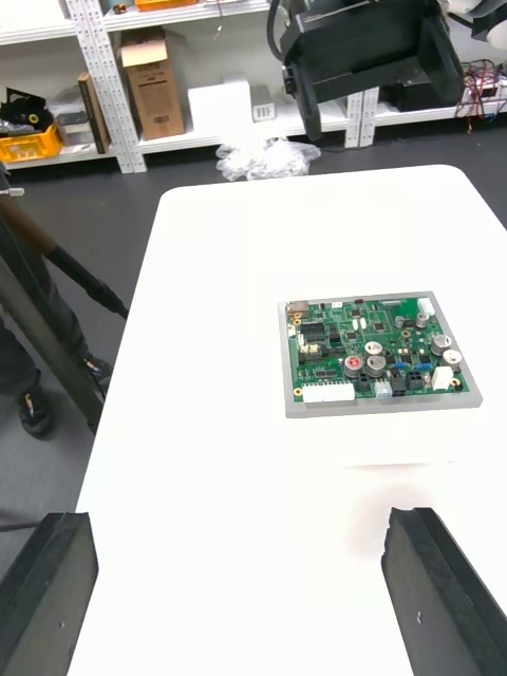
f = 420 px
Input: Kindly provide the distance between the board seen at (375, 354) and the spot at (191, 489). (Unit: centimetres)
Output: approx. 28.7 centimetres
Input: need distance the spot at (492, 82) to the spot at (442, 626)
(Unit: centimetres)
Output: approx. 313.3 centimetres
Input: How do the spot at (120, 229) and the board seen at (375, 354) compare, which is closer to the camera?
Output: the board seen at (375, 354)
Input: The spot at (492, 82) vs the spot at (160, 428): is the first one farther from the camera?
Output: yes
Input: what depth is the spot at (191, 489) at
(Unit: centimetres)
Output: approx. 53.0 centimetres
